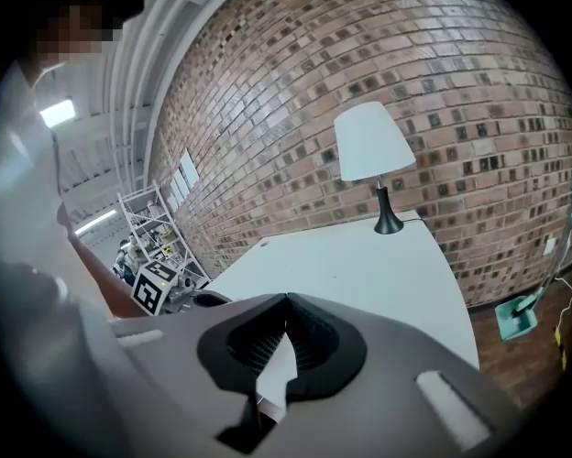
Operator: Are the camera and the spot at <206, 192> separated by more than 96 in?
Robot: no
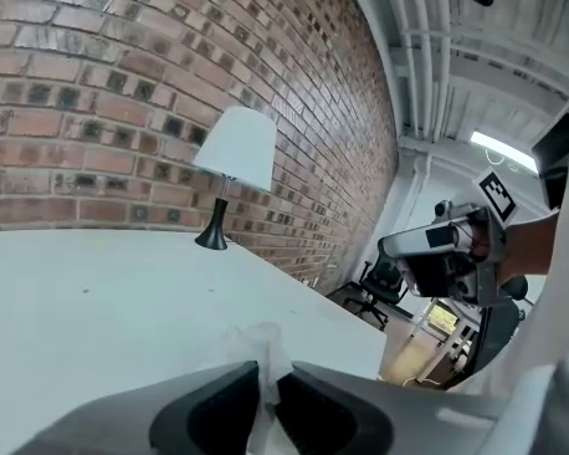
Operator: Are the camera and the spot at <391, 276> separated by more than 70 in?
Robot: yes
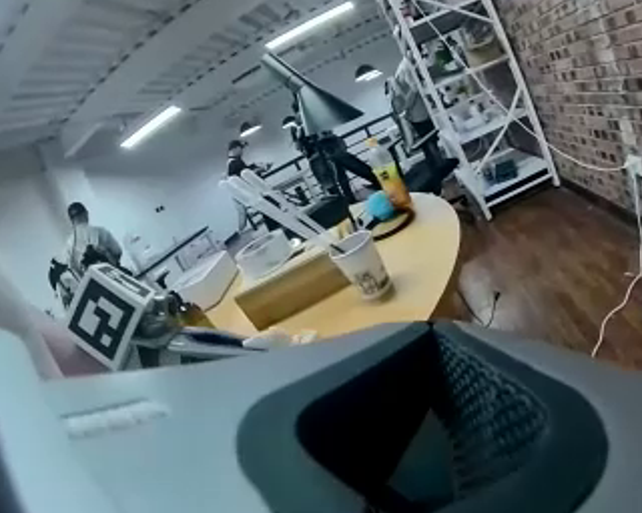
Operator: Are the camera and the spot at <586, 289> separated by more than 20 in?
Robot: yes
